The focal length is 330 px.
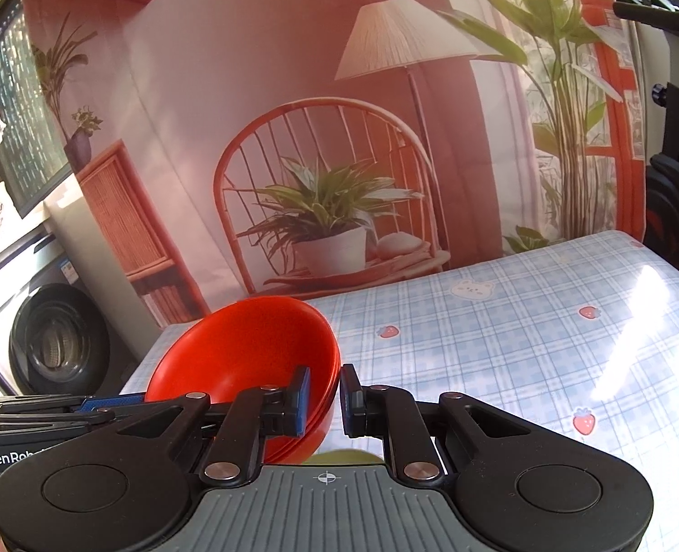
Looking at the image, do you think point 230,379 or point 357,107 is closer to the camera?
point 230,379

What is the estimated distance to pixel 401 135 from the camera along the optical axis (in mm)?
544

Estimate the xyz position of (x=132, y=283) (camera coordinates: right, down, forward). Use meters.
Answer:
(-0.527, 0.015, 0.752)

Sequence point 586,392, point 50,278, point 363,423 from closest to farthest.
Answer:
point 363,423
point 586,392
point 50,278

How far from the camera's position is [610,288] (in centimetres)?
36.3

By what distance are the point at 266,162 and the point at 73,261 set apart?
1234mm

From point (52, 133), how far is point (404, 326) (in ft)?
5.848

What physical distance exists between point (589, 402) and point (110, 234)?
0.938m

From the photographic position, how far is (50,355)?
106.4cm

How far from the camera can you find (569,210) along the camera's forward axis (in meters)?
0.573

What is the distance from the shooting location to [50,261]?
3.452 feet

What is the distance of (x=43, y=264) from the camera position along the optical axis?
101.2 centimetres

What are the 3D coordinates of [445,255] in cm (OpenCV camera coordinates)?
(21.7, -4.3, 66.7)

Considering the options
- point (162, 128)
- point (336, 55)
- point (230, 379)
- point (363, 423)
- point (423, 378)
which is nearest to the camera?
point (363, 423)

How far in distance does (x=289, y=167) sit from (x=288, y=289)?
0.265 meters

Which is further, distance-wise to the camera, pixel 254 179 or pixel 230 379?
pixel 254 179

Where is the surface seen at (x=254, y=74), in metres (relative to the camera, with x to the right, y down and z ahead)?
(-0.141, -0.350, 0.498)

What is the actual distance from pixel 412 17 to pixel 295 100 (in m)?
0.251

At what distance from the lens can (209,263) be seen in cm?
70.7

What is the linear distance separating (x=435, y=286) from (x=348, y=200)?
22.4cm

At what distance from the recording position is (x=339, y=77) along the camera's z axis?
49.6cm

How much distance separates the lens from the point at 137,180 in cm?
60.6

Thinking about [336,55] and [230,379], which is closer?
[230,379]
